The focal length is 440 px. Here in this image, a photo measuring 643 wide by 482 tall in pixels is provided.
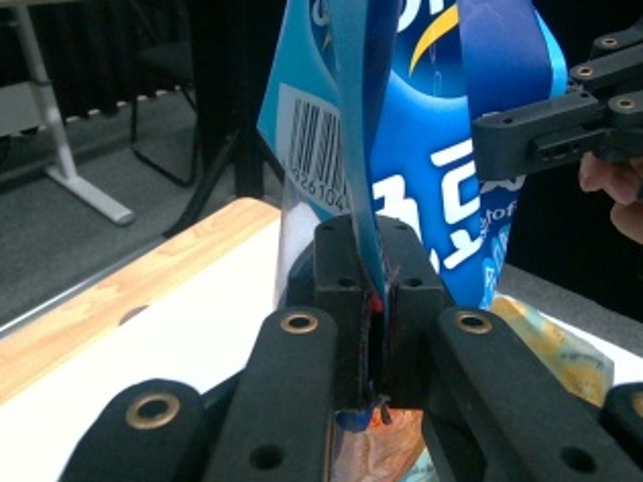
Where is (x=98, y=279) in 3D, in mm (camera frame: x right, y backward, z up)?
(-670, -1320, -116)

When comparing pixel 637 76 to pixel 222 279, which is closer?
pixel 637 76

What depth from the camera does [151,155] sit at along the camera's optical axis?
1908 mm

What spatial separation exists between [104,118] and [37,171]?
52.9 cm

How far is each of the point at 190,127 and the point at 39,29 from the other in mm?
711

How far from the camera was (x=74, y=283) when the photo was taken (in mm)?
1301

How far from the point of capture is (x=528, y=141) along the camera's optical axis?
0.483ft

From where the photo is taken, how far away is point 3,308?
47.59 inches

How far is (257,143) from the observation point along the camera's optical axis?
152.6 centimetres

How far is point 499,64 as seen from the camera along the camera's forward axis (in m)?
0.148

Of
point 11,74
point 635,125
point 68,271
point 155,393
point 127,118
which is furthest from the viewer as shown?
point 127,118

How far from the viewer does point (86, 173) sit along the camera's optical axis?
1.770 metres

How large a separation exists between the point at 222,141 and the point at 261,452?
5.180 feet

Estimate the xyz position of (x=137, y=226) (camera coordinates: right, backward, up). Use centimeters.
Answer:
(-64.1, -153.0, 5.0)

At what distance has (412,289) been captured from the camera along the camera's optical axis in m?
0.079

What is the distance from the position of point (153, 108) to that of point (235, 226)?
1.983 m

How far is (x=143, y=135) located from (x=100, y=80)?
1.253 ft

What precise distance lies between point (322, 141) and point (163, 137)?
2.105m

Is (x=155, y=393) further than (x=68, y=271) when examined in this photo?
No

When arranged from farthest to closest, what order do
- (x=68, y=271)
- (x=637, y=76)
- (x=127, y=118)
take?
(x=127, y=118), (x=68, y=271), (x=637, y=76)

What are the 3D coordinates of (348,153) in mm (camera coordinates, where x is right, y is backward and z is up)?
(5, -81, 16)

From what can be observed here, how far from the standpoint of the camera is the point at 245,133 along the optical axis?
1.496 metres

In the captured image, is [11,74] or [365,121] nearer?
[365,121]
